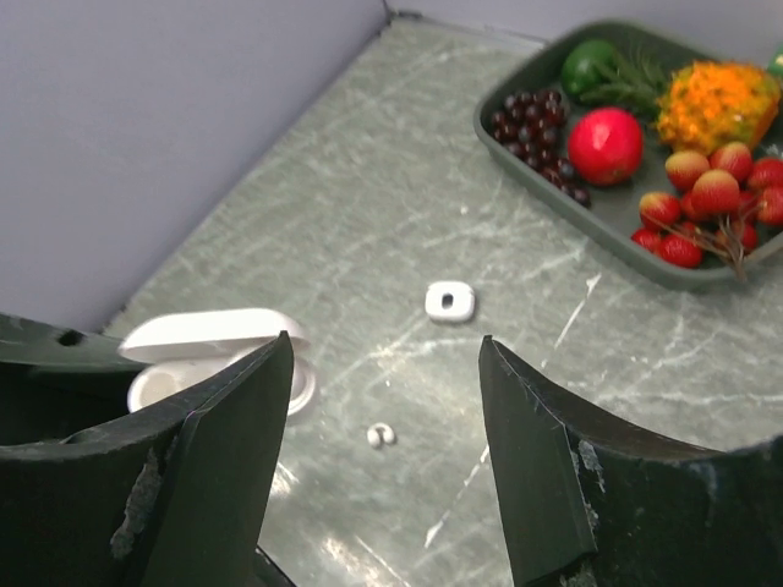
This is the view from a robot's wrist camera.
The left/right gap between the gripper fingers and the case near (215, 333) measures 2 in to the left.
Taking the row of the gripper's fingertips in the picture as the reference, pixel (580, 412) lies below it.
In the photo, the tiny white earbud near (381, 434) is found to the left of the gripper.
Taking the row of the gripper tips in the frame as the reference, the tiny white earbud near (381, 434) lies below it.
